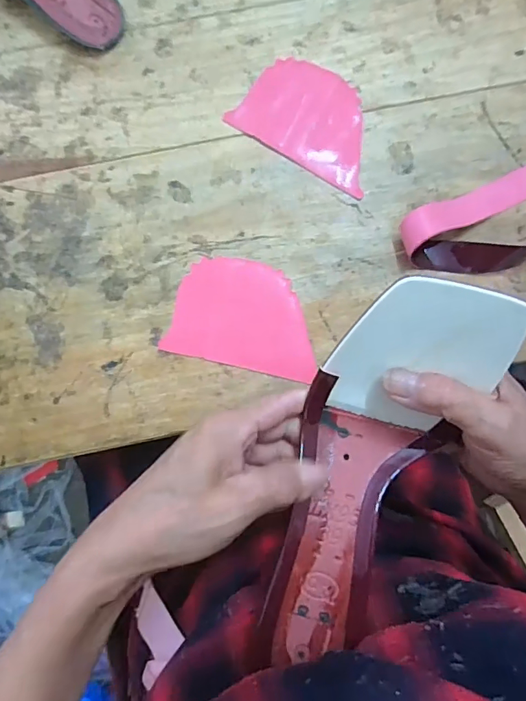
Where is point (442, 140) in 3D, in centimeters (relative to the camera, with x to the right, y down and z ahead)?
(15.7, -18.4, 39.8)

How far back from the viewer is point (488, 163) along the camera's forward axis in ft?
1.297

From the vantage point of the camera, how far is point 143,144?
1.298 ft

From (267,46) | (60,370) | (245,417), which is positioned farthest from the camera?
(267,46)

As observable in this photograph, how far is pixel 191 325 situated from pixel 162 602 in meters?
0.233

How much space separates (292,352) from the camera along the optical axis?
369mm

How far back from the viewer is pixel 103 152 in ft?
1.295

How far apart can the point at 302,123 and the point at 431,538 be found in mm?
371

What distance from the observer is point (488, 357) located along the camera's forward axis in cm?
23.6

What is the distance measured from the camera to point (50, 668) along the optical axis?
21.2cm

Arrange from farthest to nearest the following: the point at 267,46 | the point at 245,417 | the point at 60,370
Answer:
the point at 267,46
the point at 60,370
the point at 245,417

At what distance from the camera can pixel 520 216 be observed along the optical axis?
38.4 cm

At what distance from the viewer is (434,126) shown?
1.309ft

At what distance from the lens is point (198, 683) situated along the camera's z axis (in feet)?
0.953

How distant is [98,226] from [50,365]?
0.401 ft

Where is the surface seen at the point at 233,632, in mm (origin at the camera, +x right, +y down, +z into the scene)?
(-19, 184, 296)

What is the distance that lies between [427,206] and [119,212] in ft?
0.844

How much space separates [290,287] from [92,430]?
7.77 inches

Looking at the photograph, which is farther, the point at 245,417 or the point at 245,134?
the point at 245,134

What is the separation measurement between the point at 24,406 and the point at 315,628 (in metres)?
0.271

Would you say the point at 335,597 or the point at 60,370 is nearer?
the point at 335,597

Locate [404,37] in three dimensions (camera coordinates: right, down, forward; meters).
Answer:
(0.128, -0.282, 0.410)

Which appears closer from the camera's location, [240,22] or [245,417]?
[245,417]
